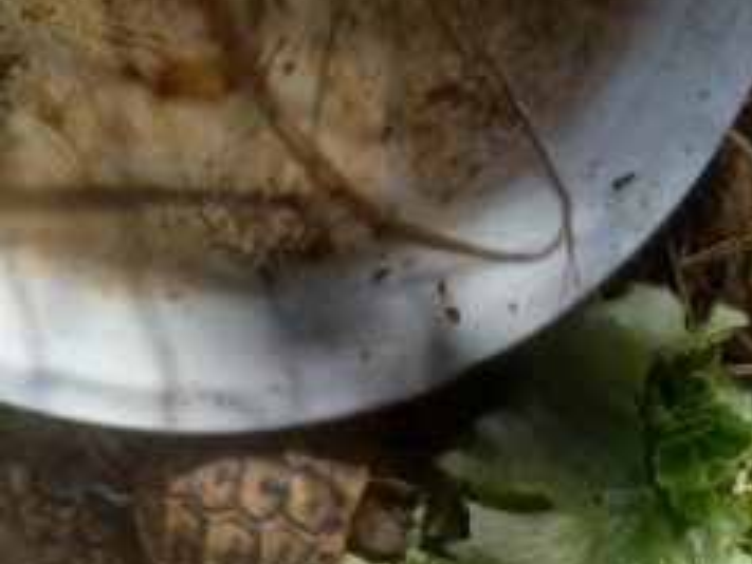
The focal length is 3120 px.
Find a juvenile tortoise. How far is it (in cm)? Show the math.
Pixel: (264, 521)
Endpoints: (134, 518), (407, 521)
Span in pixels = √((407 − 134)² + (521 − 518)²) = 273 px
True span ≈ 5.9 cm
Depth = focal length × true span ÷ span in pixels = 3120 × 5.9 ÷ 273 = 67.4 cm
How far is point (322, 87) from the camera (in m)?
0.659
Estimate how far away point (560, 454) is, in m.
0.670
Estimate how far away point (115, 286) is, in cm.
65.5
